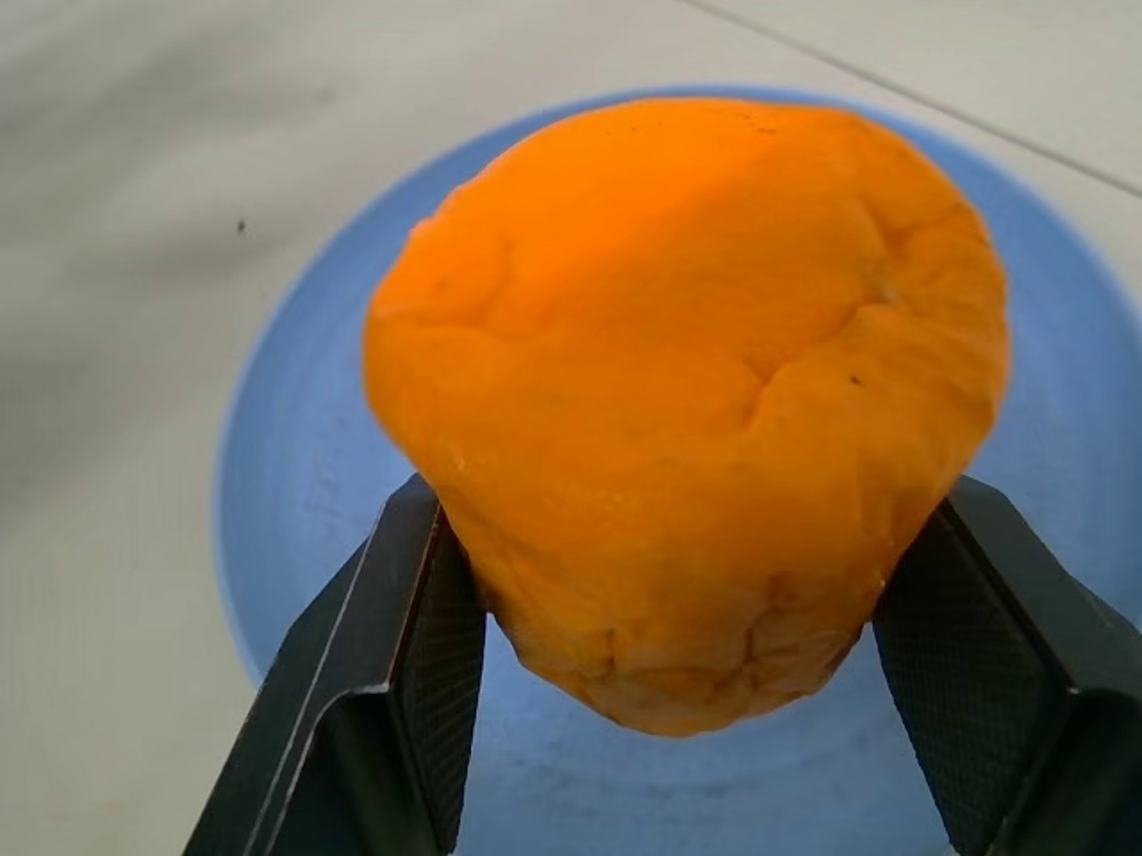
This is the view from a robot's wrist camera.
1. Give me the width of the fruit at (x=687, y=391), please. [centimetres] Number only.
5.7
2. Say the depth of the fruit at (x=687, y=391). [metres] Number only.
0.060
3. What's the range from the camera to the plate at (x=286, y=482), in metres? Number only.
0.170
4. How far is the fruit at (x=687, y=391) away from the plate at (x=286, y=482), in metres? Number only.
0.135
